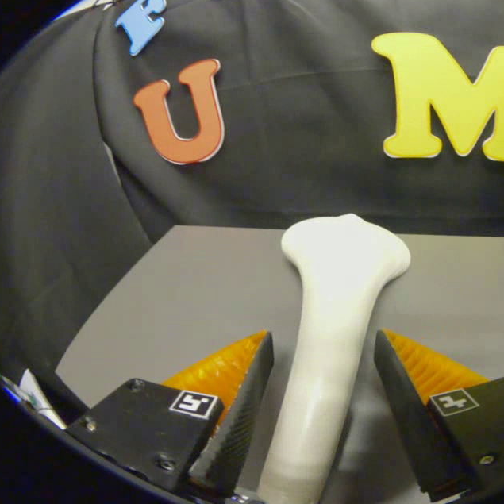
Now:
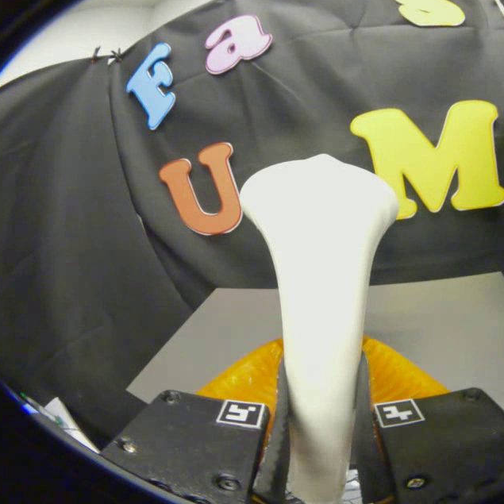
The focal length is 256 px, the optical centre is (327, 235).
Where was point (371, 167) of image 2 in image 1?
[391, 91]
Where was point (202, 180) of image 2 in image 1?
[180, 101]
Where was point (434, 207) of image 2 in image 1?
[462, 150]
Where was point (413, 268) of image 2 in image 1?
[424, 222]
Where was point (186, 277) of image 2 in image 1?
[155, 215]
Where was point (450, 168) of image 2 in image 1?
[487, 110]
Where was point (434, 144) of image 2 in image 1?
[472, 79]
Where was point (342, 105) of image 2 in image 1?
[364, 23]
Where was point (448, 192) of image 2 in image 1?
[481, 136]
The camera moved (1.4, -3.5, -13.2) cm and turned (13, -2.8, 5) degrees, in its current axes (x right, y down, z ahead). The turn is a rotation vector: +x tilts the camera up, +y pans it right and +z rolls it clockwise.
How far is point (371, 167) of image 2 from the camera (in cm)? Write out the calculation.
Match in image 1: (391, 91)
Lens distortion: too large to triangulate
Depth by eye ≈ 58.1 cm
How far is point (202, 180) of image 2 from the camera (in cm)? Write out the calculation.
Match in image 1: (180, 101)
Lens distortion: too large to triangulate
Depth by eye ≈ 65.3 cm
